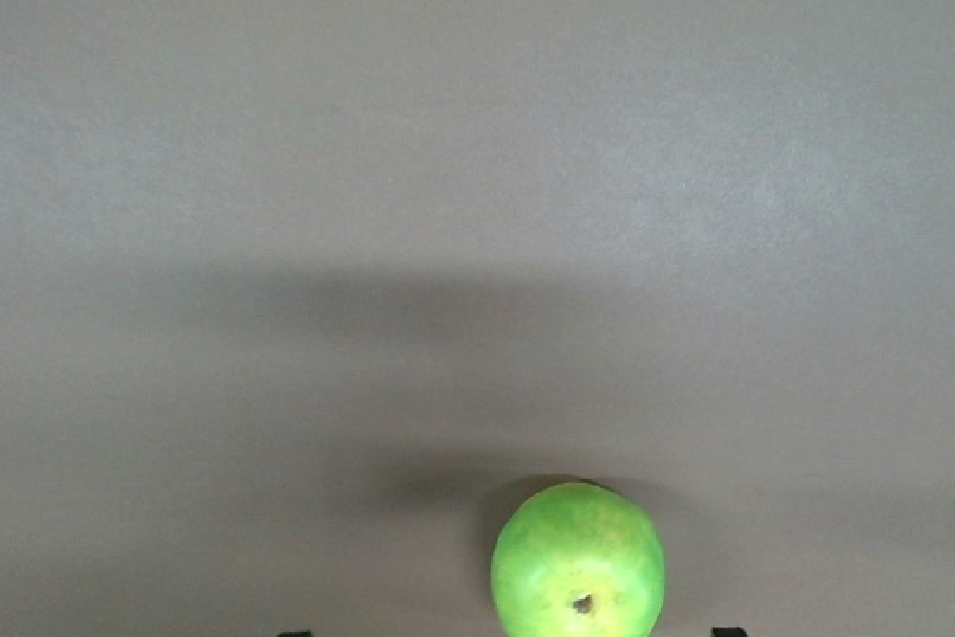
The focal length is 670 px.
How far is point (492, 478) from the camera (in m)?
0.33
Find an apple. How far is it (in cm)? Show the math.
Position in the image: (578, 559)
Opposite edges: (492, 575), (665, 575)
Apparent span = 665 - 492 = 173 px
Real span: about 7.3 cm
Depth = focal length * real span / apparent span = 670 * 7.3 / 173 = 28.3 cm
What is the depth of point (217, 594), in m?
0.35
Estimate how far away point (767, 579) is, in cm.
33.6
